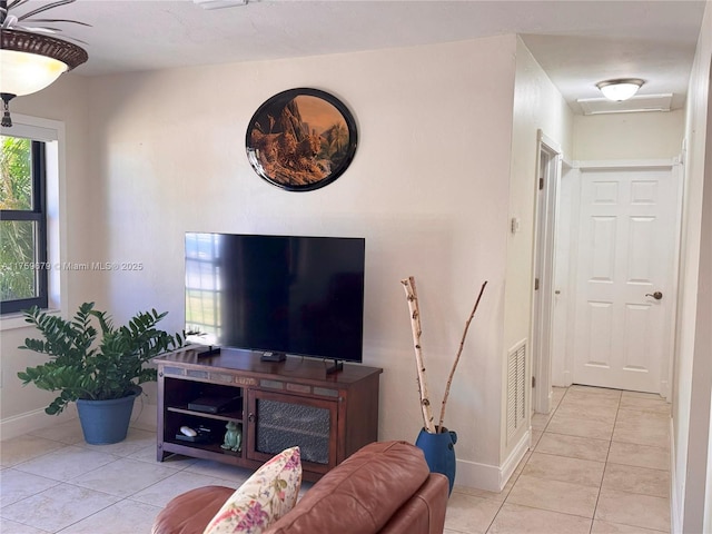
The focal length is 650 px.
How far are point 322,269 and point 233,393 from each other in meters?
1.01

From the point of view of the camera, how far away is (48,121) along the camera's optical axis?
436 centimetres

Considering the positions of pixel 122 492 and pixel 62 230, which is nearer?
pixel 122 492

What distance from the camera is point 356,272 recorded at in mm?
3434

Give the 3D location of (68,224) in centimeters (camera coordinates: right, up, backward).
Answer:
(-201, 30, -453)

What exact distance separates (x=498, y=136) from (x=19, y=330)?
10.8 feet

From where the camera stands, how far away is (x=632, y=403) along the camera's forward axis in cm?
531

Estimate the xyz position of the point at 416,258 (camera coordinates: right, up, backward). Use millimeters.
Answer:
(339, 47, -3619)

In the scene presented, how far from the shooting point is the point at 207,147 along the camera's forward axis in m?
4.19

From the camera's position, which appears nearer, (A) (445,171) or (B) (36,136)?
(A) (445,171)

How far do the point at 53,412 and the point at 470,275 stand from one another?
8.35 feet

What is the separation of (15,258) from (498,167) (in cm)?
321

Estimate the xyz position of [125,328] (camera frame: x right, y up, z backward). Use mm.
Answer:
(-1444, -386, -4043)

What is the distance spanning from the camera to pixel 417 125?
3582 mm

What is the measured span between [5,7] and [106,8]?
1.07 meters

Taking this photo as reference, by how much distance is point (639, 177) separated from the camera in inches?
219

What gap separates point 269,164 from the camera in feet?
13.0

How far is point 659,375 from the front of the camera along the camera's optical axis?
557 cm

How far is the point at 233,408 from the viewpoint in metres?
3.75

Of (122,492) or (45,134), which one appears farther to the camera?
(45,134)

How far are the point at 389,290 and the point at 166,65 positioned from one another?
207 centimetres
